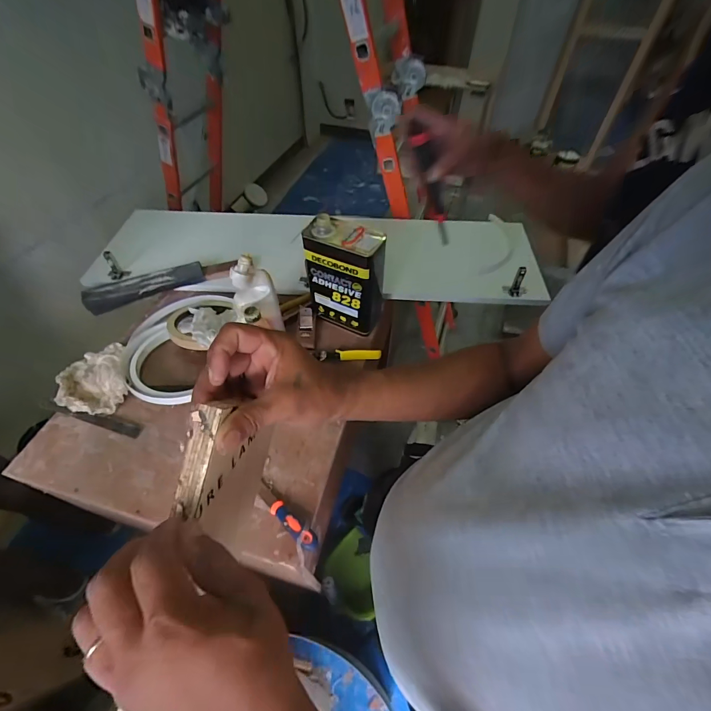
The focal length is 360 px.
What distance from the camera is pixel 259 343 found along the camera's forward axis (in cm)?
28.9

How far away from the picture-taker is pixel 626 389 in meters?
0.196

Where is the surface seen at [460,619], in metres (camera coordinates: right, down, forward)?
(0.073, 0.183, 0.246)

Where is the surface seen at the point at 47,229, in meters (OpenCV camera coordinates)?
(-1.246, -0.508, 1.440)

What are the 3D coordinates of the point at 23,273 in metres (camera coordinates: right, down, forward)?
(-1.437, -0.354, 1.542)

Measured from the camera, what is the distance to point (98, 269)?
97.8cm

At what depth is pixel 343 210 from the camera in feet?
8.781

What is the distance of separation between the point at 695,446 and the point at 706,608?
0.208ft

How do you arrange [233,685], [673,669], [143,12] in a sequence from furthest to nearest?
[143,12] → [233,685] → [673,669]

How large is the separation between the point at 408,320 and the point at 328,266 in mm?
861

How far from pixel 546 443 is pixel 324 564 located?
1.172 m

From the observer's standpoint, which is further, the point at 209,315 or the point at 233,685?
the point at 209,315

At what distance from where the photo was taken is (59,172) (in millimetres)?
1317

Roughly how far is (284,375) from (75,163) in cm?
159.6

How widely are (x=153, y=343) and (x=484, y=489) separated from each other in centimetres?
82.9

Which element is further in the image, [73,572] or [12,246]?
[12,246]

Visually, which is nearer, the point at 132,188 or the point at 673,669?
the point at 673,669

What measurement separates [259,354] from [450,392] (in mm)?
204

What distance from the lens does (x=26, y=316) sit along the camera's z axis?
1.632 metres

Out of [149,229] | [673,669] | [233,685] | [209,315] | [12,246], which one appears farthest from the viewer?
[12,246]

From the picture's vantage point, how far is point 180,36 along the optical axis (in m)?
1.033

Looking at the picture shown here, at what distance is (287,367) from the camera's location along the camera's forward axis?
0.963 feet

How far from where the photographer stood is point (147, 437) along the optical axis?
72.9 cm
